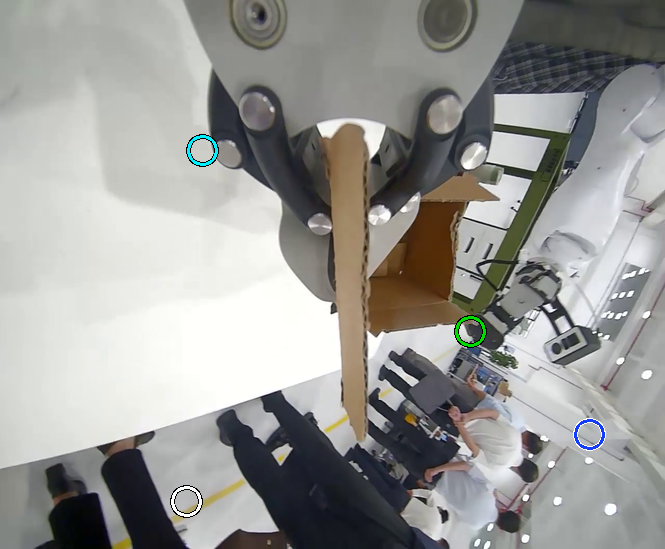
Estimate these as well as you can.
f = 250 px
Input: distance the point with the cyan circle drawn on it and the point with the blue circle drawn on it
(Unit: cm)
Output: 598.1 centimetres.
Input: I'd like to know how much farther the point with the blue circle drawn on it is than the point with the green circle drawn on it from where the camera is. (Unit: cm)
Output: 325.4 centimetres.
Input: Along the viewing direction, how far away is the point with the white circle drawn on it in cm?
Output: 129.0 centimetres.
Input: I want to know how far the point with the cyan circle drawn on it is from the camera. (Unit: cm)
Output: 21.0 centimetres.
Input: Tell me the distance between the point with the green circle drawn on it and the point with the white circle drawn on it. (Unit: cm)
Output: 177.6 centimetres.
